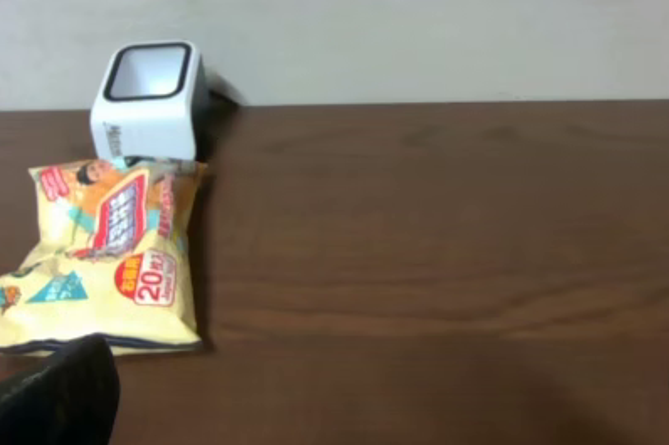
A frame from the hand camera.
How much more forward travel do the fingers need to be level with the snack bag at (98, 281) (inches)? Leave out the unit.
7.0
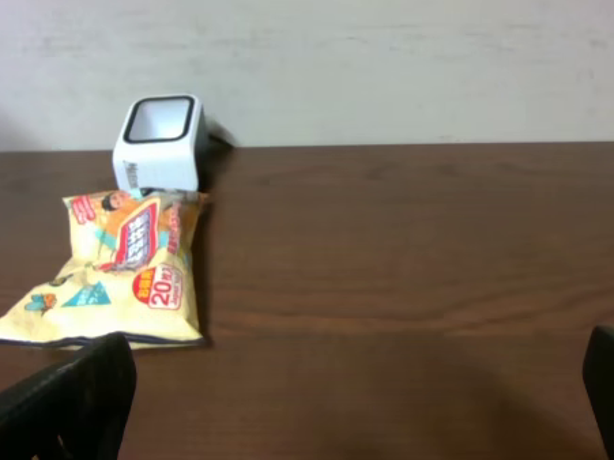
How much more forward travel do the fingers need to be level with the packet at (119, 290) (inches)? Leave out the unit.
7.0
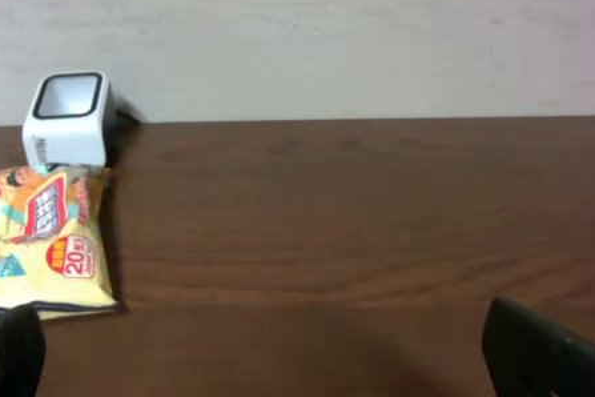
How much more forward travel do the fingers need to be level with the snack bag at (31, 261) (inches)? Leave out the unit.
7.0
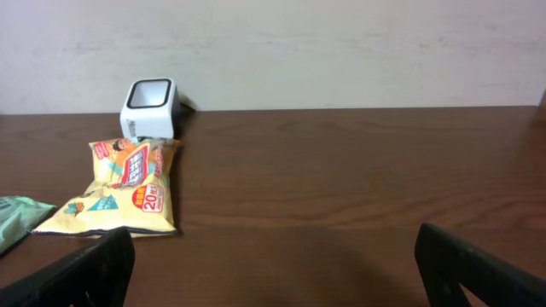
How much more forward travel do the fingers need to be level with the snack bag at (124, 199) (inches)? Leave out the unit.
7.0
